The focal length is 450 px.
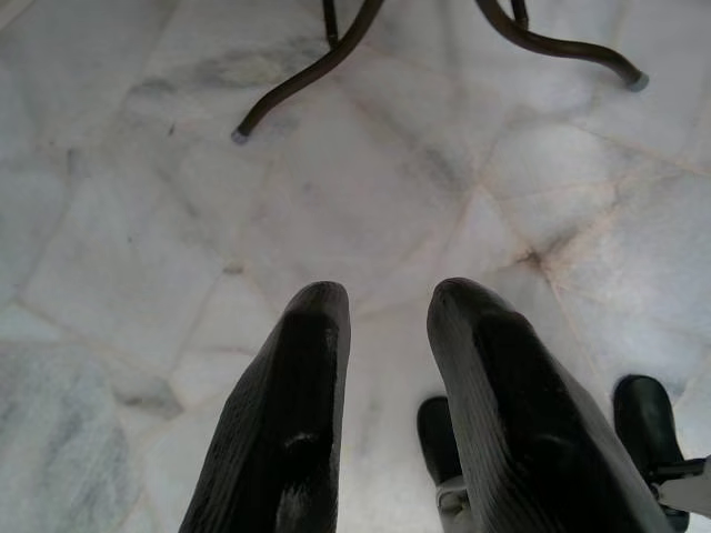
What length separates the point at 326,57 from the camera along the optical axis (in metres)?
0.62

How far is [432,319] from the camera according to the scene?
0.10 m

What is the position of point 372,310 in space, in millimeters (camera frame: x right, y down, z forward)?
(19, 68, 694)

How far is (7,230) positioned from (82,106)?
0.894 feet

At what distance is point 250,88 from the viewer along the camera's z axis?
2.692 ft

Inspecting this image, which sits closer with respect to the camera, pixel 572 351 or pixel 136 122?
pixel 572 351

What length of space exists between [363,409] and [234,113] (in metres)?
0.56

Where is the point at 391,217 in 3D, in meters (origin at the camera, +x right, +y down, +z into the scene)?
(0.049, -0.077, 0.717)

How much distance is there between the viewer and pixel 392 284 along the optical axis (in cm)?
69.7

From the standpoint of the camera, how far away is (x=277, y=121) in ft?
2.59

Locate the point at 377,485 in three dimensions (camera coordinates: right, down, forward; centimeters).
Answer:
(2.4, 31.0, 63.6)

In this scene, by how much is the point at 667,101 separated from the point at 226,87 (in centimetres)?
73.5

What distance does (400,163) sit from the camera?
73.2 centimetres

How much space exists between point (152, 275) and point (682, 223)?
0.83m

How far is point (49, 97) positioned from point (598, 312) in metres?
1.04

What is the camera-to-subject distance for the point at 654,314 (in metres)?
0.64

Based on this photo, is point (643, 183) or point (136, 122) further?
point (136, 122)

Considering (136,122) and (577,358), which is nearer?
(577,358)

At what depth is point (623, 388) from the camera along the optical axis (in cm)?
62.0

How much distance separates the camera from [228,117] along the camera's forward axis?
0.81m

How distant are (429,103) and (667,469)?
60.7 cm
